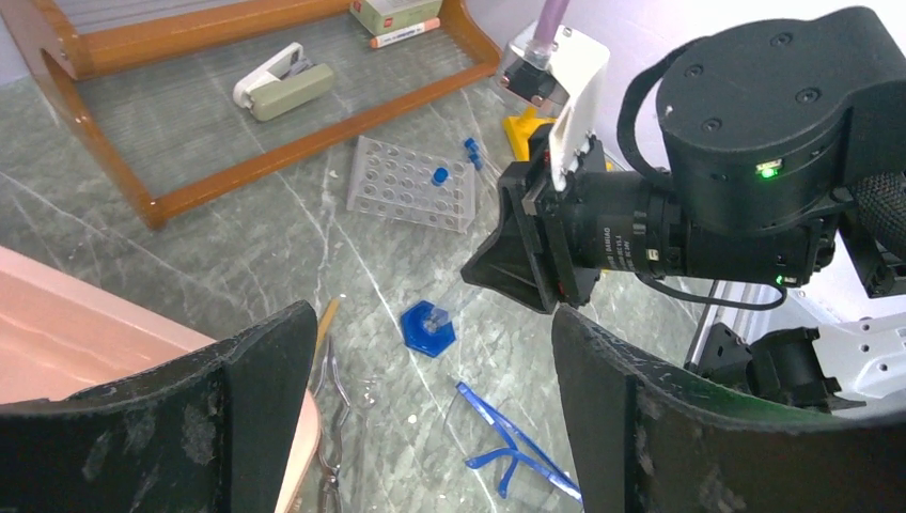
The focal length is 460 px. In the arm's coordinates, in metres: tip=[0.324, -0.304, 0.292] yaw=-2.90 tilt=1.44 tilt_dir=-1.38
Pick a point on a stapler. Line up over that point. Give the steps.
Stapler: pixel (287, 80)
Where the gripper would land: (329, 445)
Offset right in the picture ~ -0.099 m
Offset up in the picture ~ 0.344 m
Picture right, in the arm's axes = (cos(yaw), sin(yaw)) = (cos(-2.90), sin(-2.90)) = (-0.971, -0.239)
Picture up, in the arm's axes = (-sin(yaw), cos(yaw)) = (0.239, -0.971)
Move = offset right * picture right + offset up * picture up = -0.099 * (-0.971, -0.239) + 0.344 * (0.239, -0.971) = (0.178, -0.310) m
Target = tip + move = (0.324, -0.304) + (0.178, -0.310) = (0.502, -0.614) m
Distance to move = sqrt(0.178**2 + (-0.310)**2) = 0.357 m
Lined up to begin with (within 0.02 m)? 0.357 >= 0.02, so no
